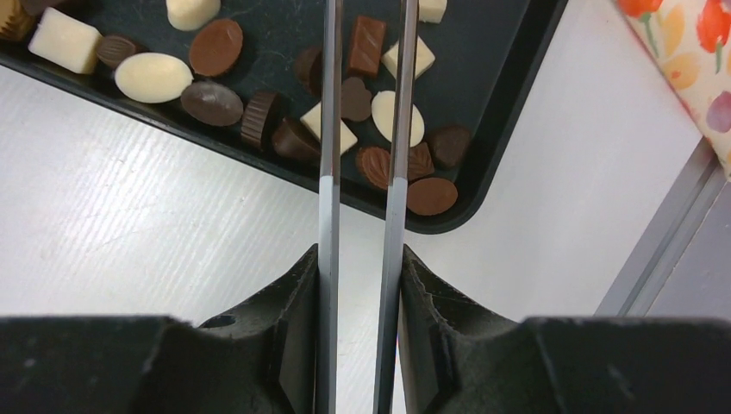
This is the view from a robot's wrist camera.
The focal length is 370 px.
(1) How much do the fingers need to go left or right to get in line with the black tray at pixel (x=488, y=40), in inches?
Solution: right 3.5 in
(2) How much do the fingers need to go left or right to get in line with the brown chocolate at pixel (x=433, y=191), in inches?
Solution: right 1.8 in
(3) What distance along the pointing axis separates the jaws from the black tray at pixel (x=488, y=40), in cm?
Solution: ~17.0 cm
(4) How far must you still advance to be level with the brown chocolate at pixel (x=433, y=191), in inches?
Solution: ~3.2 in
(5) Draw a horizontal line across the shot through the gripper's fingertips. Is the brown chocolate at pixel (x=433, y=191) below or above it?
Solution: above
